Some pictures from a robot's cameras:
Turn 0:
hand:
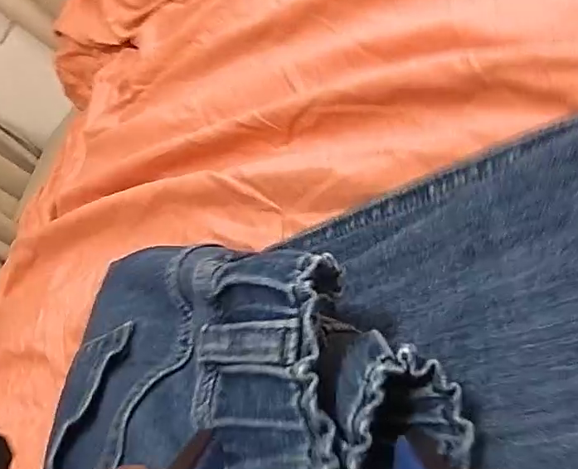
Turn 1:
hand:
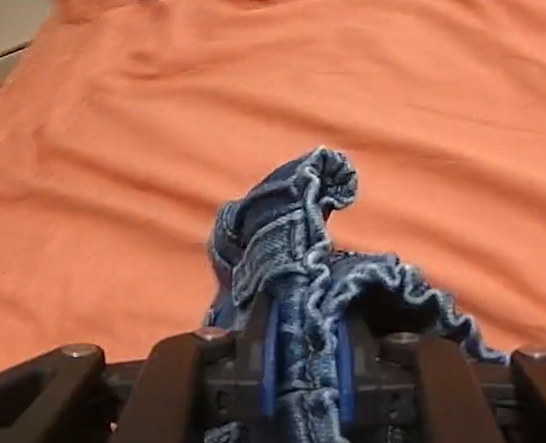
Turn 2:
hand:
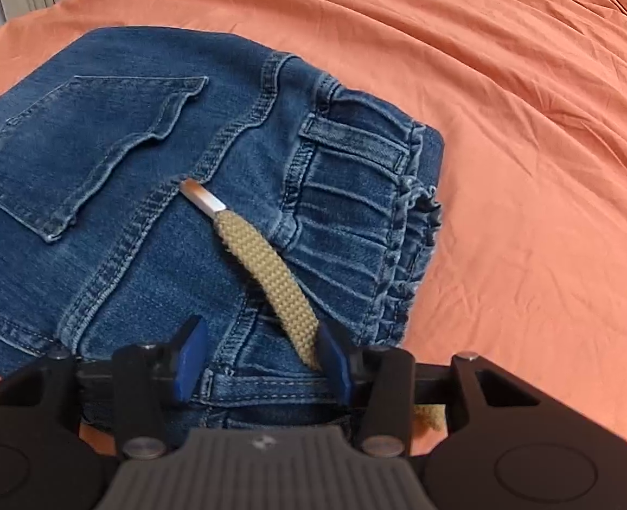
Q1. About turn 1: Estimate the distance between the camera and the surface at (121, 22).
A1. Roughly 0.882 m

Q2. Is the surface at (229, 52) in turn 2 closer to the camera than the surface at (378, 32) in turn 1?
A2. Yes

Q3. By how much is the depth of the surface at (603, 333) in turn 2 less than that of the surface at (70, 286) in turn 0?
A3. 0.362 m

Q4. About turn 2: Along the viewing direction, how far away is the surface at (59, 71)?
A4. Roughly 0.251 m

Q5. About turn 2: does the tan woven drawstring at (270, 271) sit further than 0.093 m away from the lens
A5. Yes

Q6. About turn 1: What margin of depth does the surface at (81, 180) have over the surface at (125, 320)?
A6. Roughly 0.122 m

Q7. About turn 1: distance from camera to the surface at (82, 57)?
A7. Roughly 0.886 m

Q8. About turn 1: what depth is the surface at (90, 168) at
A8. Roughly 0.667 m

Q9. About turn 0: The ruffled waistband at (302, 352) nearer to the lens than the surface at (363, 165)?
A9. Yes

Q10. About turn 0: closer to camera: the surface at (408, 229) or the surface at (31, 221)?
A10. The surface at (408, 229)

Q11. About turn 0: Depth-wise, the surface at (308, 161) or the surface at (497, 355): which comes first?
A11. The surface at (497, 355)

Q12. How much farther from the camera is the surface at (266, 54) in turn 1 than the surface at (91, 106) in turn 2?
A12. 0.470 m

